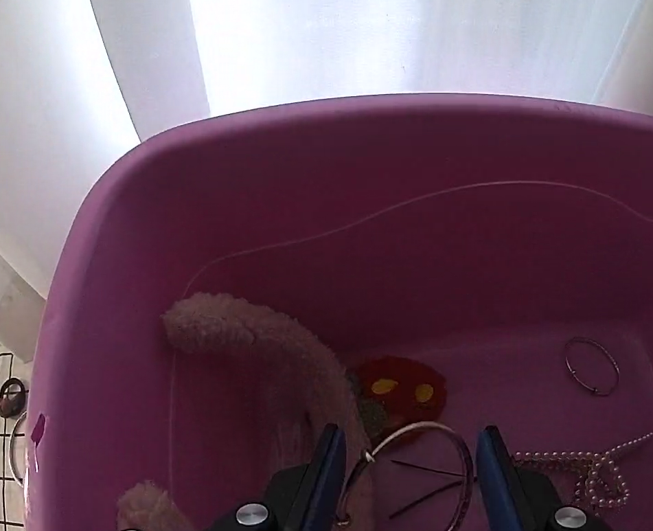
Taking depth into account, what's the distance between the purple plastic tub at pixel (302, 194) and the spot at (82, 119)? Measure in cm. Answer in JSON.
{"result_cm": 14.8}
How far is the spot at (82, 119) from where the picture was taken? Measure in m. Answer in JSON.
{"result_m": 0.204}
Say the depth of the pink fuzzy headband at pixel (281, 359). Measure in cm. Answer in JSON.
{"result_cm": 20.4}
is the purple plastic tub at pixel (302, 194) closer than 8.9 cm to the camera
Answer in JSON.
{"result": false}
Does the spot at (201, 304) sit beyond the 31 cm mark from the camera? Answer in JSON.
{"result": false}
